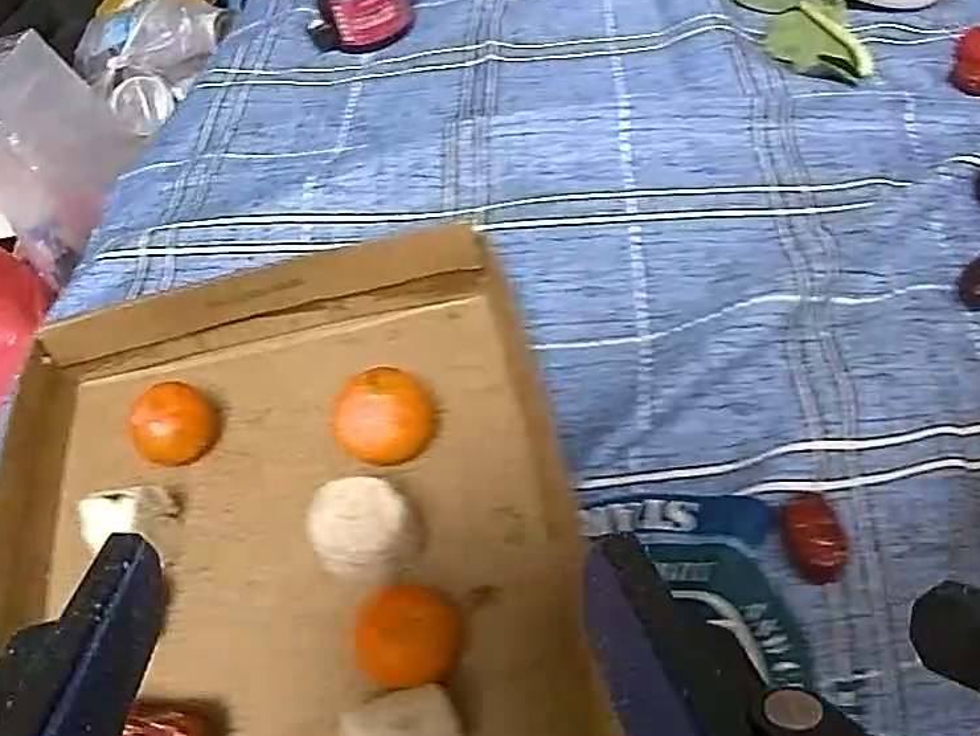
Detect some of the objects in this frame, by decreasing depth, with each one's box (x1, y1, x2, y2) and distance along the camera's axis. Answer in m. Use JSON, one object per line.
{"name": "white cylindrical food piece", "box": [306, 477, 419, 585], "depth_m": 0.255}
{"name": "red date", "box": [780, 492, 849, 585], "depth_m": 0.229}

